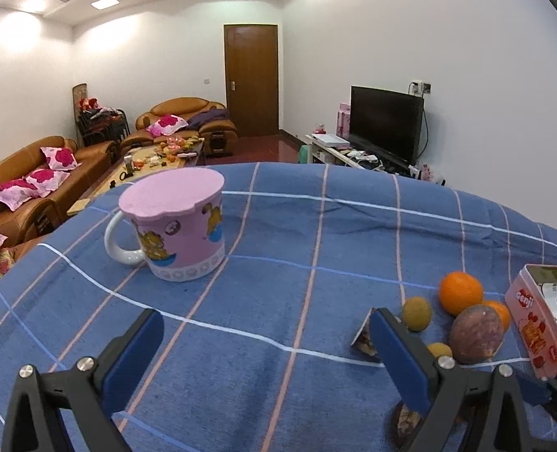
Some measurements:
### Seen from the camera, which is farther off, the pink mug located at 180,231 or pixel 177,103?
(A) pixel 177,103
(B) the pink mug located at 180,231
(A) pixel 177,103

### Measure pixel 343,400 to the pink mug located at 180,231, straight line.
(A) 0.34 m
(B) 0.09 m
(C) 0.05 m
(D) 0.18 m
(D) 0.18 m

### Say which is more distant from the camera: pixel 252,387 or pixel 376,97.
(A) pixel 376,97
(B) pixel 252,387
(A) pixel 376,97

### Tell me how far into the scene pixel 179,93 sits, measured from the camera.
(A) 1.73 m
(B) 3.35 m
(B) 3.35 m

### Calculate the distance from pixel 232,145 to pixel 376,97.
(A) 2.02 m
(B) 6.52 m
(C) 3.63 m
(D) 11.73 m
(A) 2.02 m

